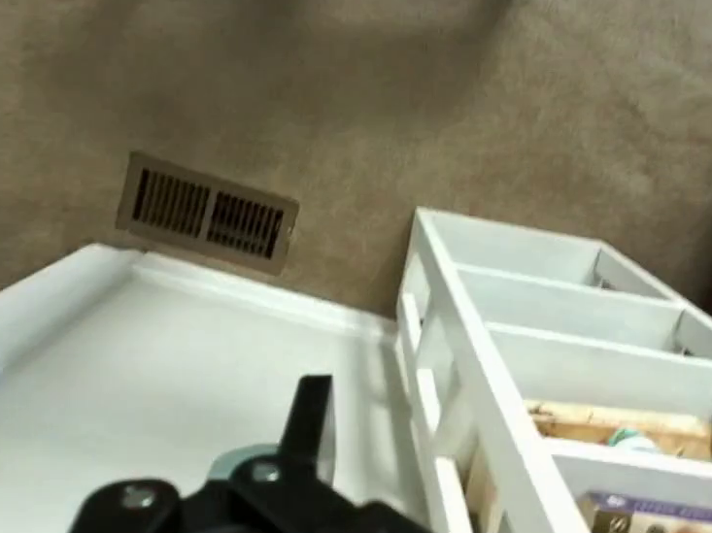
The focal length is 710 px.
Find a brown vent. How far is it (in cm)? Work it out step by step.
Position in the image: (186, 208)
Endpoints: (124, 190), (287, 239)
Span in pixels = sqrt((287 - 124)^2 + (239 - 190)^2) = 170 px
Actual span ≈ 26.9 cm
Depth = focal length * actual span / span in pixels = 710 * 26.9 / 170 = 112.3 cm
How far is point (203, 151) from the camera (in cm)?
113.7
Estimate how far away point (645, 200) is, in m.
1.207
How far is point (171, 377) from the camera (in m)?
0.832
